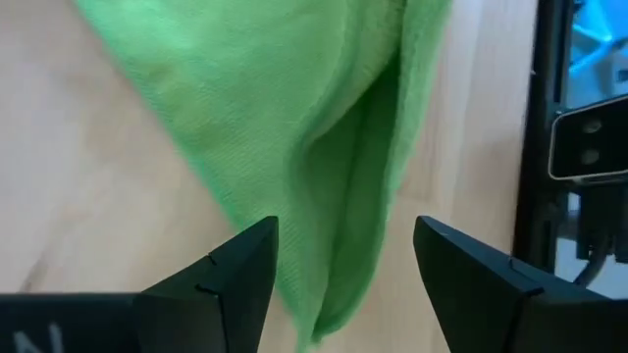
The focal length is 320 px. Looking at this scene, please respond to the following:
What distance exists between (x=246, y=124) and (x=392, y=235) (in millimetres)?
96

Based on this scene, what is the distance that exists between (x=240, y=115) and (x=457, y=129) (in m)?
0.129

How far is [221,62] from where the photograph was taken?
0.515ft

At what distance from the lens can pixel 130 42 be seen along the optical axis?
5.85 inches

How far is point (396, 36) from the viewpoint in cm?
8.1

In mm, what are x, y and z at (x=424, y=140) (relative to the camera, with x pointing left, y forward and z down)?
(-63, 186, -23)

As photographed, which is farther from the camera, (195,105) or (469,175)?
(469,175)

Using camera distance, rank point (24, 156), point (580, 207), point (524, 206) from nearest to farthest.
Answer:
point (24, 156) → point (580, 207) → point (524, 206)

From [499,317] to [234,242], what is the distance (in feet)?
0.206

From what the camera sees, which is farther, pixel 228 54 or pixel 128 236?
pixel 228 54

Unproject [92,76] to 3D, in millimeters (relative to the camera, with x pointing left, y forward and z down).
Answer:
(104, 146, -48)

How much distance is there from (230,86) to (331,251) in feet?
0.308

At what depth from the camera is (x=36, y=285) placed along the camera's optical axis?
128mm

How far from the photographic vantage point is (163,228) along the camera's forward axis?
0.143 meters

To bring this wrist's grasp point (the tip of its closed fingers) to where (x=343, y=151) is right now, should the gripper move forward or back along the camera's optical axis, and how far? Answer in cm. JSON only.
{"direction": "forward", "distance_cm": 4.3}

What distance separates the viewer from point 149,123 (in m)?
0.149

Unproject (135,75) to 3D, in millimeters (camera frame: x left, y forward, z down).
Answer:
(85, 148, -49)

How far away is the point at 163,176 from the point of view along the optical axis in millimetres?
147

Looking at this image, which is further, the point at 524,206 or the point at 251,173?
the point at 524,206

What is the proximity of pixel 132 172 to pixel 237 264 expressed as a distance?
0.332ft

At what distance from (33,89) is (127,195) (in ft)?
0.203

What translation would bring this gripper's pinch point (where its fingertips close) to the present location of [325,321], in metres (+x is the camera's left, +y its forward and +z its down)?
(0.006, 0.030, 0.043)

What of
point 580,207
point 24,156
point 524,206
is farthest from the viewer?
point 524,206

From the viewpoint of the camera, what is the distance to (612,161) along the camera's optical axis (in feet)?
0.526

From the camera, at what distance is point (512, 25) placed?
0.220 m

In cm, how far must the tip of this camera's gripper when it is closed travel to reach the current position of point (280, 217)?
5.1

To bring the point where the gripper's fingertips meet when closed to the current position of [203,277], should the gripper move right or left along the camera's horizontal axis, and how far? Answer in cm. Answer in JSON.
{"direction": "left", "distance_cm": 3.3}
